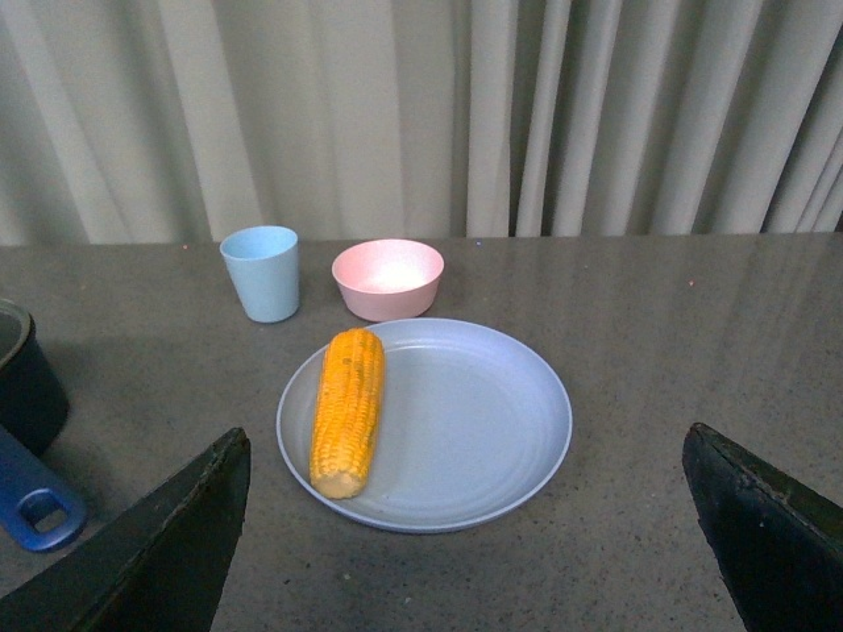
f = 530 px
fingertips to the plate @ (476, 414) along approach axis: 25.7 cm
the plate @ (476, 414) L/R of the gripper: Right
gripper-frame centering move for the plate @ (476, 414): 3.5 cm to the right, 20.9 cm down
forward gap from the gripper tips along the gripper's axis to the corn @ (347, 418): 20.8 cm
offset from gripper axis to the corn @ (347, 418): 6.1 cm to the left, 17.2 cm down
